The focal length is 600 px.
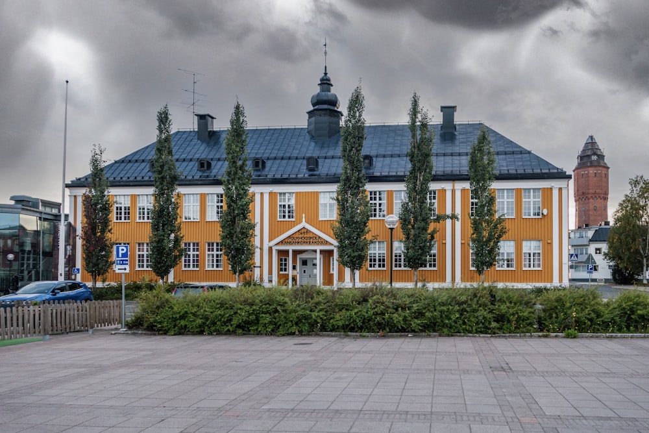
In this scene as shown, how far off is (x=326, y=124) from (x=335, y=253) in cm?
1162

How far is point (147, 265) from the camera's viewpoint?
41.1m

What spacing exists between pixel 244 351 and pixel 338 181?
25547 mm

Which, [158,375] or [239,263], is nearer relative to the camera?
[158,375]

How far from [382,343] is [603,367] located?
5563mm

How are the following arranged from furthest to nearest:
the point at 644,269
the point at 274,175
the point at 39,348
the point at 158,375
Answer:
the point at 644,269 > the point at 274,175 > the point at 39,348 > the point at 158,375

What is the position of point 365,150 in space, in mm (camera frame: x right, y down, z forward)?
(2893, -4675, 42906)

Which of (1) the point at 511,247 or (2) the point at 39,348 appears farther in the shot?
(1) the point at 511,247

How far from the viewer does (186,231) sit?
1604 inches

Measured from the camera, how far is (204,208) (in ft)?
134

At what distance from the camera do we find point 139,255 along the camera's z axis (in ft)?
136

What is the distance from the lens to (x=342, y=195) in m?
33.0

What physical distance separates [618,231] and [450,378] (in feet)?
189

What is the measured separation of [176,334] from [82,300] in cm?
748

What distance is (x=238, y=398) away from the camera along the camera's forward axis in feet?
30.3

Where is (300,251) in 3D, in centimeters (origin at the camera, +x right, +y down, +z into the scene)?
(-161, 232, 3981)

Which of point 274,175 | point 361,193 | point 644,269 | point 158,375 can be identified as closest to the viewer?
point 158,375

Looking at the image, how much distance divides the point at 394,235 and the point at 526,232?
8253 mm

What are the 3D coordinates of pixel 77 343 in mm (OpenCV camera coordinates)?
(-6888, 3530, 16781)

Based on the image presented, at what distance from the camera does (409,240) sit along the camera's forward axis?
34.0 m

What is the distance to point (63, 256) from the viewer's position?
35.3m

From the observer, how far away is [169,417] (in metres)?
8.12

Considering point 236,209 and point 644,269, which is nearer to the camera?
point 236,209
